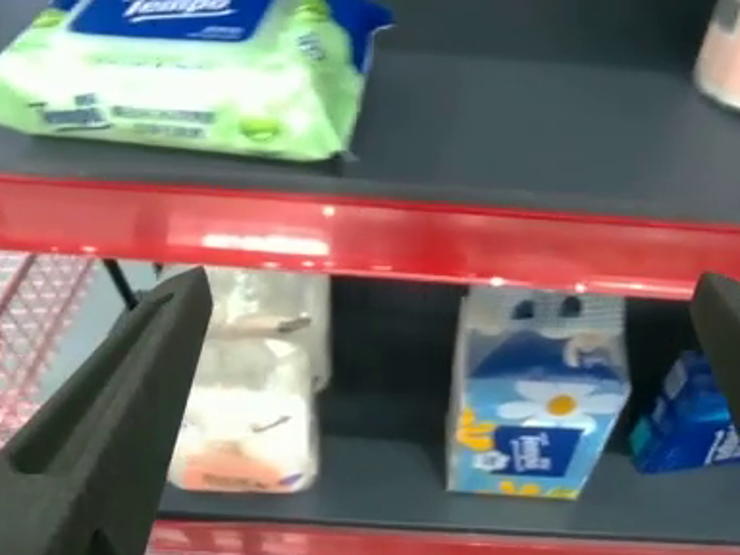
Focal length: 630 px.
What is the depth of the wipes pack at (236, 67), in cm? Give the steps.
Real size ≈ 17.9 cm
Endpoints: (8, 44), (364, 81)
Size in pixels = √((364 − 8)² + (81 − 44)²) = 358 px
Depth = focal length × real size / size in pixels = 630 × 17.9 / 358 = 31.5 cm
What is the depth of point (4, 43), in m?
0.409
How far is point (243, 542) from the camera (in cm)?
63.2
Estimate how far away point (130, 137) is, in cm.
32.0
